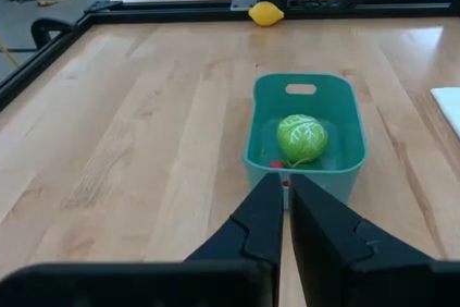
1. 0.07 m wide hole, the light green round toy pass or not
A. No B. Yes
B.
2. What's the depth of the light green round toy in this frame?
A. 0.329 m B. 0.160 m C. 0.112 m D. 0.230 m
A.
